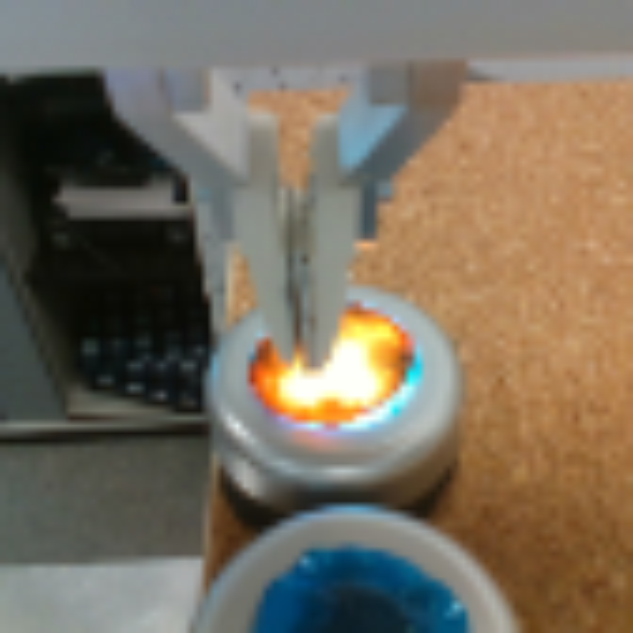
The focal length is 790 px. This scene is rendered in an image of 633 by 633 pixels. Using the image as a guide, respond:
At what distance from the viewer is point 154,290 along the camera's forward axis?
6.585 feet

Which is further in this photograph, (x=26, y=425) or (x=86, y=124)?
(x=26, y=425)

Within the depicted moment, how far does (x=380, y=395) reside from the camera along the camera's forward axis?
19.5 centimetres

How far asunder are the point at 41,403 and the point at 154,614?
1.205 meters

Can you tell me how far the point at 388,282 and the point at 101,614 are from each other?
0.500m

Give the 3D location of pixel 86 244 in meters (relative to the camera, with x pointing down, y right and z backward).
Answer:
(-0.149, -0.483, -1.619)

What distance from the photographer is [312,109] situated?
0.374 metres

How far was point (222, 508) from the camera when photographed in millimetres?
221

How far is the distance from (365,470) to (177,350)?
5.614 feet

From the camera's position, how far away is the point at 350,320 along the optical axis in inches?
8.34

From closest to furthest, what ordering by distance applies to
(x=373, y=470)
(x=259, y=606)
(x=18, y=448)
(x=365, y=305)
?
(x=259, y=606) < (x=373, y=470) < (x=365, y=305) < (x=18, y=448)

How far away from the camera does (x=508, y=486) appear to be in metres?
0.224

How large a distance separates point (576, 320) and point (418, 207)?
0.267ft

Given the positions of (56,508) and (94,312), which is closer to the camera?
(56,508)

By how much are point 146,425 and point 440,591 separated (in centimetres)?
172.3

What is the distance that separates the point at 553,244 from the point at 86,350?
1702mm

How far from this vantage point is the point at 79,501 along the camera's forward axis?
1773 millimetres

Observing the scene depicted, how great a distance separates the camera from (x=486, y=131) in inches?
13.96

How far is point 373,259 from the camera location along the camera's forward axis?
0.296 metres

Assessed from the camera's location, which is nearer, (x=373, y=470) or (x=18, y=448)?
(x=373, y=470)

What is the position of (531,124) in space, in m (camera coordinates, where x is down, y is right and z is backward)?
(-0.087, 0.093, -0.357)

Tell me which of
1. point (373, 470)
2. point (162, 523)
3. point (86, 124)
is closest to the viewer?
point (373, 470)

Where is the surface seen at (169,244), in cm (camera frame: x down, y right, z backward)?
(-15.1, -31.9, -163.5)
